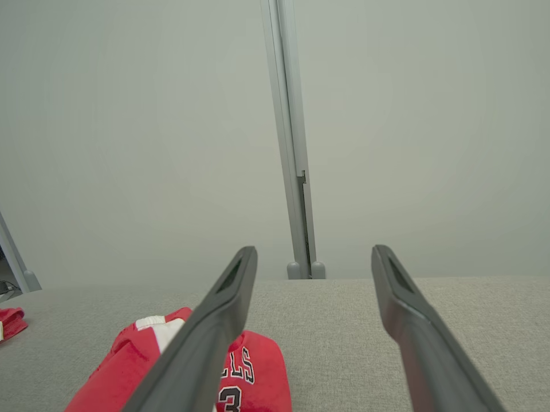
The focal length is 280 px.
[request] Distance from camera: which is greater, the point at (313, 28) or the point at (520, 341)?
[reply] The point at (313, 28).
[request] Distance from camera: which is greater, the point at (512, 272) or the point at (58, 368)?
[reply] The point at (512, 272).
[request] Distance from camera: which is greater, the point at (291, 389) or the point at (472, 110)?
[reply] The point at (472, 110).
[request] Along the viewing direction, how far away is the point at (507, 103) (centimeters)? Round it. Don't use digits.
[reply] Fifty-eight centimetres.
